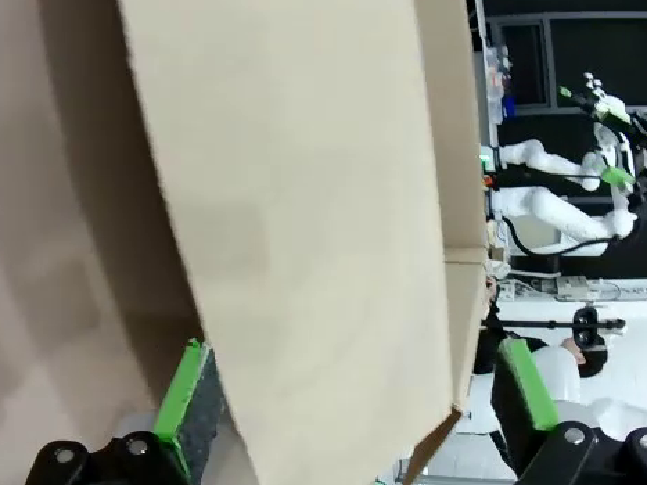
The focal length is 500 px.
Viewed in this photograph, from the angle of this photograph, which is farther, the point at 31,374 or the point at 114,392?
the point at 114,392

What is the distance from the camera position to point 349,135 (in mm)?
186

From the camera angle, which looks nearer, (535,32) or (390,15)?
(390,15)

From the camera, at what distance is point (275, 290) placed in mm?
174

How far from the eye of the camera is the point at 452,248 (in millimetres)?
500

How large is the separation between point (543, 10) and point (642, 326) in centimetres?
316.1

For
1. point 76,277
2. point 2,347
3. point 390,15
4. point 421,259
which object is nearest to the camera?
point 2,347

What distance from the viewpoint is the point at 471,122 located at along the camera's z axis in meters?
0.461

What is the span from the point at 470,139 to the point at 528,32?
14.280ft

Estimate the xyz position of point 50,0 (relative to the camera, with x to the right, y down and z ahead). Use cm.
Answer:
(-9.4, -8.1, 14.0)

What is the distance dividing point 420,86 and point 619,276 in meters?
5.440

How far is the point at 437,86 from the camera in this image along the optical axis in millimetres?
456

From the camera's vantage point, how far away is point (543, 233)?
6.926 ft

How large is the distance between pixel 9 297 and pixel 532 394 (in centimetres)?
15.0

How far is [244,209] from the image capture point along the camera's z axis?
159 millimetres

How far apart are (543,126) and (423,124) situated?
4711mm

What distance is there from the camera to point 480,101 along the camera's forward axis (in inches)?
136.44

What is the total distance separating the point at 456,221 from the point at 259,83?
0.381 meters

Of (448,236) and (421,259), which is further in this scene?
(448,236)

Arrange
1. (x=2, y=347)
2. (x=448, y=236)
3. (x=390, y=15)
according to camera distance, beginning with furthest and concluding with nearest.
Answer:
(x=448, y=236), (x=390, y=15), (x=2, y=347)

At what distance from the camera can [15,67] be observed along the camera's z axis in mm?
132

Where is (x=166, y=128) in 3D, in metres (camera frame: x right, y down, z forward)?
(-0.045, -0.032, 0.136)

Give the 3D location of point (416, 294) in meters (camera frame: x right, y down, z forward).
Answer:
(0.043, 0.025, 0.232)
